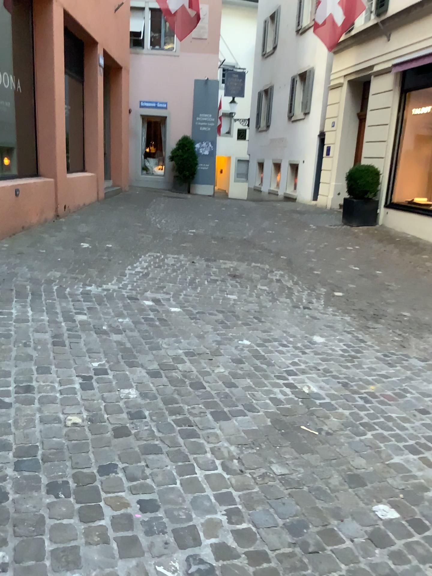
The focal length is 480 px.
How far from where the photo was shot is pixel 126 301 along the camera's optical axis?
4000mm

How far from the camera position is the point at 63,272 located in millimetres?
4566

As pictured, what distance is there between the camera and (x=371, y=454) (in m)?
2.30

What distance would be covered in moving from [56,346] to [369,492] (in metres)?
1.91

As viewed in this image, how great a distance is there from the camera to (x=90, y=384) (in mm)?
2514

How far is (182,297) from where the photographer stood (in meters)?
4.38

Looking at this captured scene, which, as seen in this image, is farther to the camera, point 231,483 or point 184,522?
point 231,483

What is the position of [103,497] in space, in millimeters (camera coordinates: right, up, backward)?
(-401, -774, -1720)

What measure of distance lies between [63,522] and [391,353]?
2.88 m

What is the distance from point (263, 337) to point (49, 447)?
203 centimetres

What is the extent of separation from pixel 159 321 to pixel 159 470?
179 cm

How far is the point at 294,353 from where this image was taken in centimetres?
347

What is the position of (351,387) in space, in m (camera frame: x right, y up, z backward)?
(0.86, -0.67, -3.03)

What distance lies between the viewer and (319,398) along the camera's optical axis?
2812mm

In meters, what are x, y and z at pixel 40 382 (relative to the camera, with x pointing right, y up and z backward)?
(-0.89, -0.52, -2.45)

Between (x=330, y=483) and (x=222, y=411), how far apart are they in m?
0.67

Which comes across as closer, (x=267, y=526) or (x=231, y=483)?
(x=267, y=526)

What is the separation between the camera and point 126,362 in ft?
9.37

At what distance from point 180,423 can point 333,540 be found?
87 cm

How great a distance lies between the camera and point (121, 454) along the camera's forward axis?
1.98 metres
